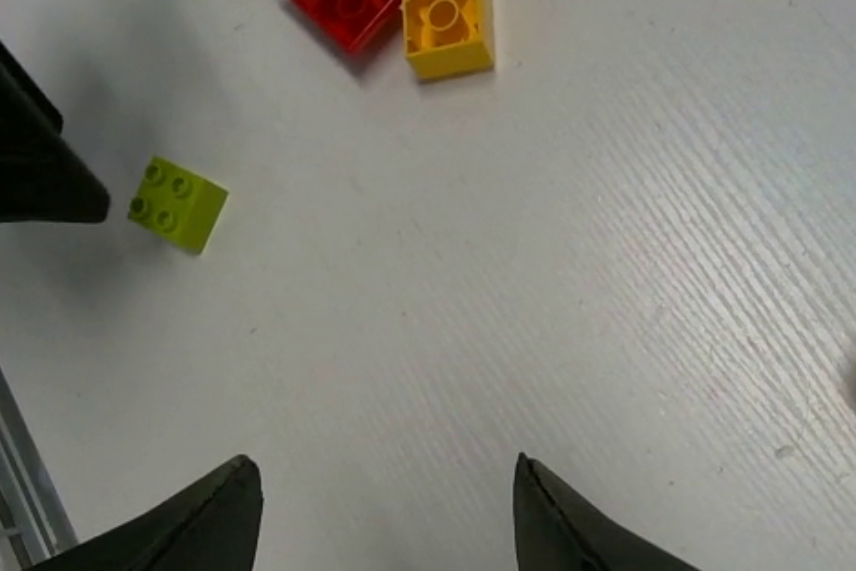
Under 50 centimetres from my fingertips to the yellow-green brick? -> yes
